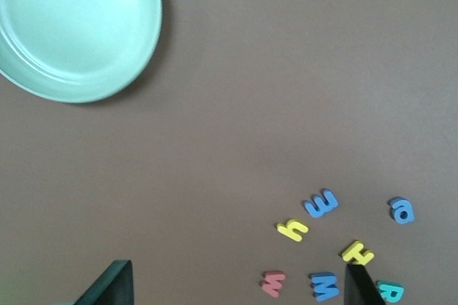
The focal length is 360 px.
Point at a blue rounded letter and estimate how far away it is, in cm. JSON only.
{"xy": [401, 212], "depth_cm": 45.5}
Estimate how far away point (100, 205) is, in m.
0.438
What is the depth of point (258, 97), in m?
0.412
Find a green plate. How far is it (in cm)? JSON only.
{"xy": [55, 6], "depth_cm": 37.7}
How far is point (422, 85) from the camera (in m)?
0.414
